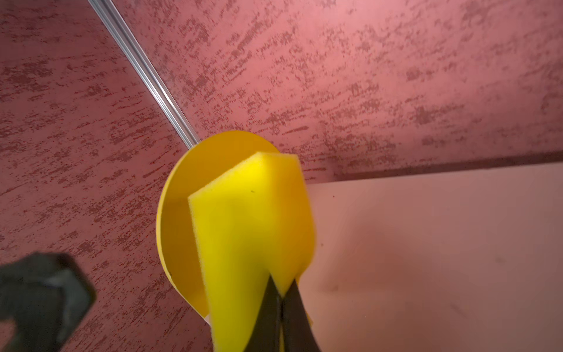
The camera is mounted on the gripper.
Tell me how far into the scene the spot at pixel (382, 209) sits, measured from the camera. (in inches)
7.6 inches
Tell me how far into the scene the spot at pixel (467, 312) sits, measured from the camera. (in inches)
4.2 inches
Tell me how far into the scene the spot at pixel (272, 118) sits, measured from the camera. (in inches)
15.6 inches
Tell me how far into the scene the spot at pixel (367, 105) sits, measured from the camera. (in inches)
11.2 inches
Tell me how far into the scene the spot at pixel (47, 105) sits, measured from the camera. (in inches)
16.2 inches
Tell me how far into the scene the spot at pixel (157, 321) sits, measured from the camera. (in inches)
19.8 inches
